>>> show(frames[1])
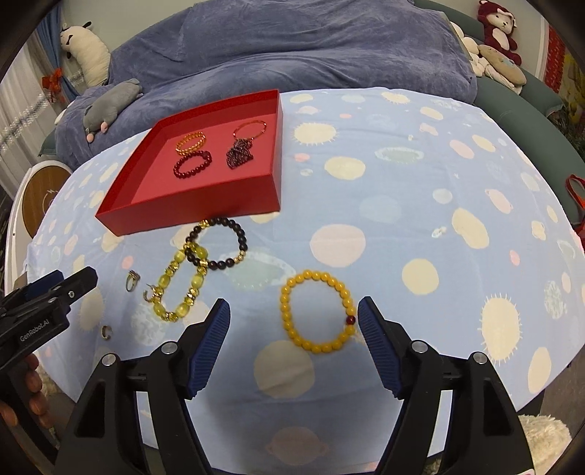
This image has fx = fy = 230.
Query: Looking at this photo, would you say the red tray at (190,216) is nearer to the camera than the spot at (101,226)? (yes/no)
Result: yes
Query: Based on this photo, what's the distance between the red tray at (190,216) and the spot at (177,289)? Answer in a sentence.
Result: It comes to 7.9 cm.
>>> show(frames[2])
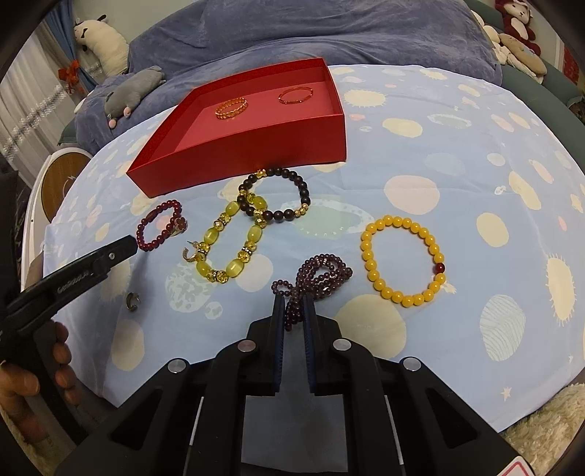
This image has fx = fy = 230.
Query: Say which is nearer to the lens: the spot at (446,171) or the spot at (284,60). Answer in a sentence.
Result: The nearer one is the spot at (446,171).
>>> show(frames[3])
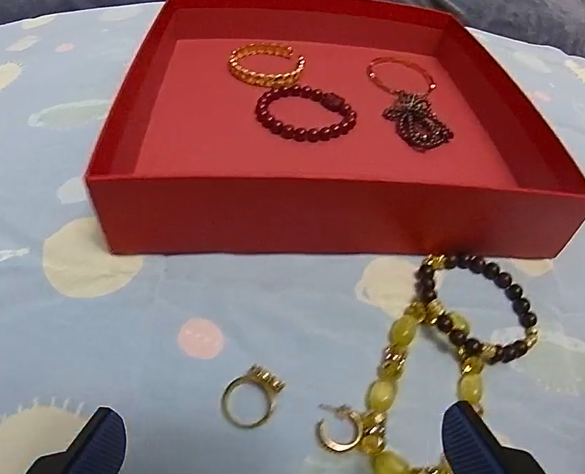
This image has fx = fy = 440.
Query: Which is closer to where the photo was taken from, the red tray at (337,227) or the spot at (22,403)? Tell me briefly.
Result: The spot at (22,403), by the look of it.
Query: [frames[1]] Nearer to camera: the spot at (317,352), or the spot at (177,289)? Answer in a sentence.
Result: The spot at (317,352) is closest.
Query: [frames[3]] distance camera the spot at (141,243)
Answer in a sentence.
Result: I'd say 19.1 cm.
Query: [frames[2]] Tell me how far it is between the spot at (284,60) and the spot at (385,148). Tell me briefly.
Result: 77.3 cm
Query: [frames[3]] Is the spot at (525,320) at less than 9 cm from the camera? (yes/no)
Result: no
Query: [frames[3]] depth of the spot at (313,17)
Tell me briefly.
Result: 34.1 cm from the camera.
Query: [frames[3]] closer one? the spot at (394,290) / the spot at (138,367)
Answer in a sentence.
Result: I'd say the spot at (138,367).
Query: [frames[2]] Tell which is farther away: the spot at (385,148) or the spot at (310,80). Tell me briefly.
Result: Probably the spot at (310,80).
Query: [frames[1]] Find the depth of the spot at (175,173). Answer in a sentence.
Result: The camera is 28.8 cm from the spot at (175,173).
